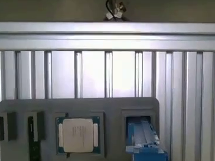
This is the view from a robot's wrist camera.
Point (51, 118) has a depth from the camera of 30 cm.
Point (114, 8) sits 78 cm from the camera.
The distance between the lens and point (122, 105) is 30 cm.
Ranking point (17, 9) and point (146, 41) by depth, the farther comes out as point (17, 9).
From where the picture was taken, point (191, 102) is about 29 cm away.
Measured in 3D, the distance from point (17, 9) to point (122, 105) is 106 cm.
